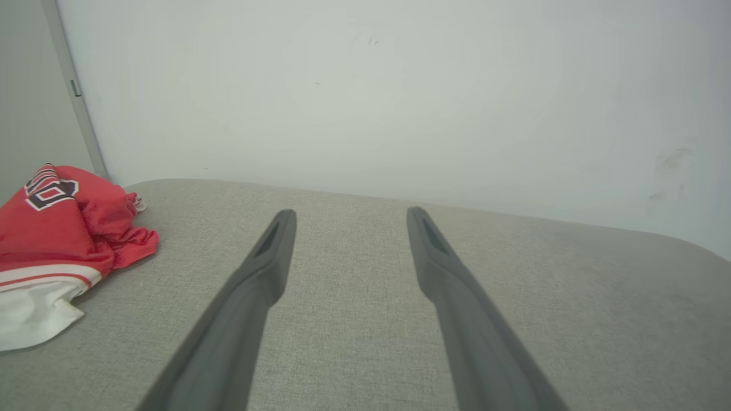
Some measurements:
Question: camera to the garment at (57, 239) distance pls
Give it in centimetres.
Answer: Around 23.7 centimetres

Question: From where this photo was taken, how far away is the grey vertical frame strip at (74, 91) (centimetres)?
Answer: Around 60.4 centimetres

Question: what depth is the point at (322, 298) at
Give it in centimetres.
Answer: Around 27.6 centimetres

